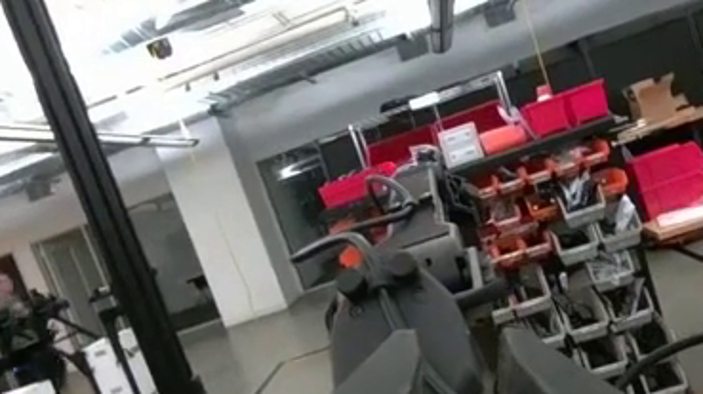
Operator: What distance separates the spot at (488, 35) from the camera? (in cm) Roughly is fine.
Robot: Roughly 502 cm.
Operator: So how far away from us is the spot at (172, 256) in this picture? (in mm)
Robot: Looks like 5604 mm.
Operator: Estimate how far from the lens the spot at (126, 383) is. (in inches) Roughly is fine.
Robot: Close to 181 in.
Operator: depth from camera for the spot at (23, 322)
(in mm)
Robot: Close to 3904 mm.
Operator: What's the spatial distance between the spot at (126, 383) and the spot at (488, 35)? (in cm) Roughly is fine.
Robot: Looks like 389 cm.
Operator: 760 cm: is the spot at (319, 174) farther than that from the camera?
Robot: no
